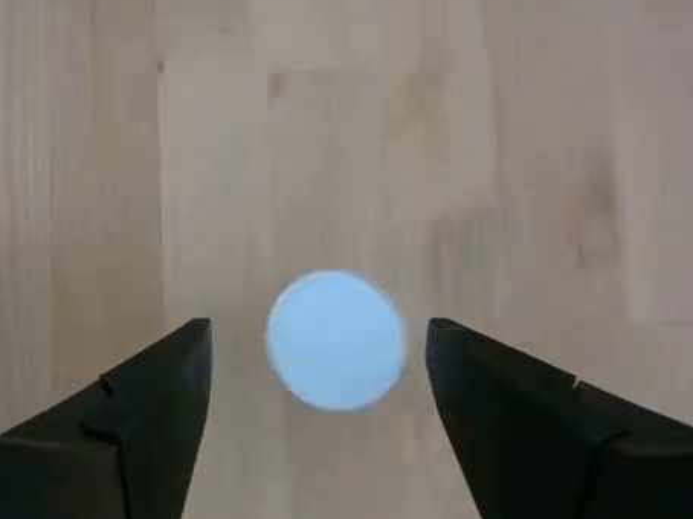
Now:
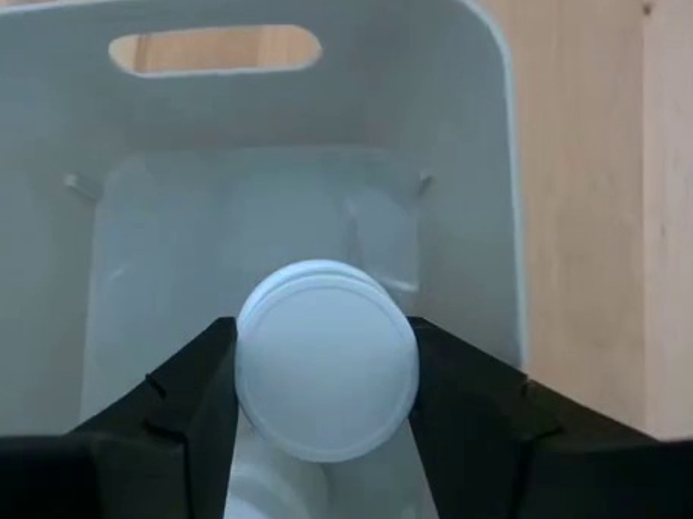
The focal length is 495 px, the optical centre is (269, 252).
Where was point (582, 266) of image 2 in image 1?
[119, 284]
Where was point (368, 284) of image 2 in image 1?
moved
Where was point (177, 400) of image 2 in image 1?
on the gripper
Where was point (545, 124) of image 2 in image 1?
[87, 165]
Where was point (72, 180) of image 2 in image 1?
out of view
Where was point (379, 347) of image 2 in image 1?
moved
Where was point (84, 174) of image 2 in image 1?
out of view
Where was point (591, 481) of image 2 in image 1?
on the gripper
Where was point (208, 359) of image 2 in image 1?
on the gripper
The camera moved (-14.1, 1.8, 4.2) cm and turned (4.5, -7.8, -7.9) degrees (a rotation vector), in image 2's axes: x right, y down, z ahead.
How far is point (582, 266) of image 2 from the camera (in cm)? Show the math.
Match in image 1: (119, 284)
Lens distortion: small
With the camera's turn undone = (119, 284) rotated by (-4.5, 7.8, 7.9) degrees = (184, 306)
Disparity in x = 184 - 582 = -398 px
Pixels from centre = 184 - 269 = -85 px
Depth = (focal length × move right - pixels from centre × move ahead) / disparity = (495 × (-14.1) - (-85) × 4.2) / (-398) = (-6979.5 - (-357)) / (-398) = -6622.5 / (-398) = 16.6 cm
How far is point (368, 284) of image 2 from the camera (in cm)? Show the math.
Match in image 1: it moved, so can't triangulate
Estimated depth ≈ 9.1 cm
